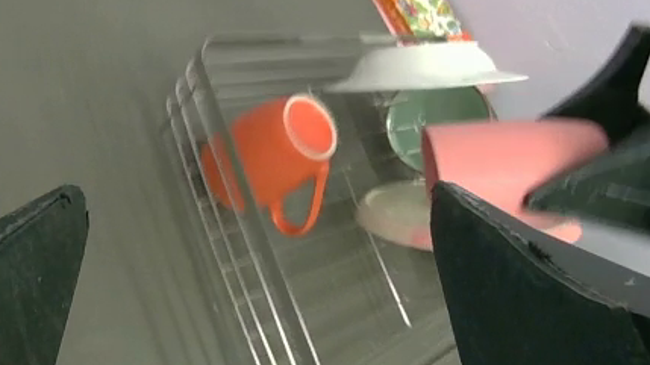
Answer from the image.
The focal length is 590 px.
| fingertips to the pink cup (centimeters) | 25 |
